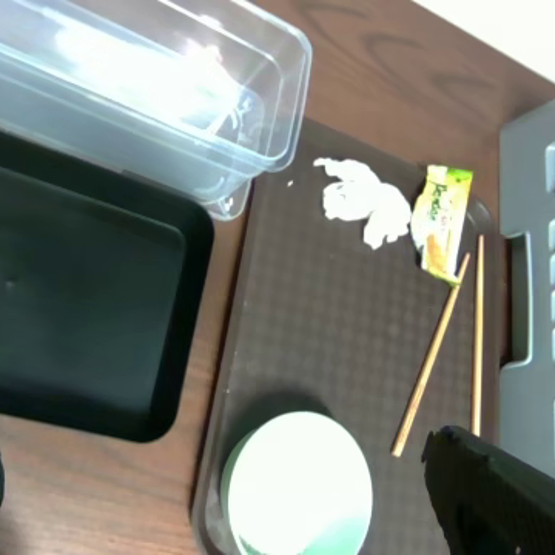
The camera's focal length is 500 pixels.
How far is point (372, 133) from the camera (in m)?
0.539
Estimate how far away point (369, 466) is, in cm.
43.7
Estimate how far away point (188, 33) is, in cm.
42.6
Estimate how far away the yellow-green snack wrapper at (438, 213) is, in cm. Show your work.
True span ≈ 11.6 cm
Edge pixels: (430, 273), (446, 166)
Span in the image = √((446 − 430)² + (273 − 166)²) = 108 px
Depth = focal length × true span ÷ span in the image = 500 × 11.6 ÷ 108 = 53.7 cm
